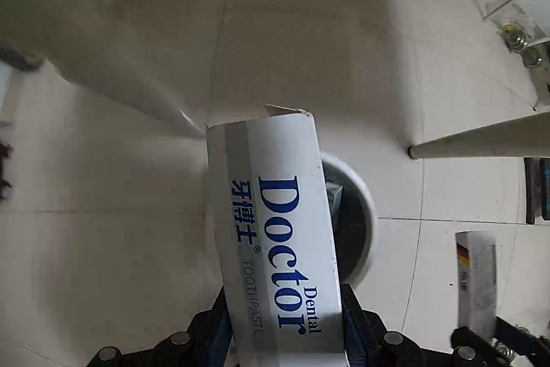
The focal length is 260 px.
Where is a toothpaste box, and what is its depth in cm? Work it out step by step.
Pixel: (268, 196)
Opposite edges: (228, 306), (339, 291)
Apparent size = √((339 − 228)² + (306 − 291)²) = 112 px
Physical size ≈ 4.2 cm
Depth = focal length × physical size ÷ apparent size = 260 × 4.2 ÷ 112 = 9.8 cm
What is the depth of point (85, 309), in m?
0.599
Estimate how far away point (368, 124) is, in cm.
61.2
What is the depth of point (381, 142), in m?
0.623
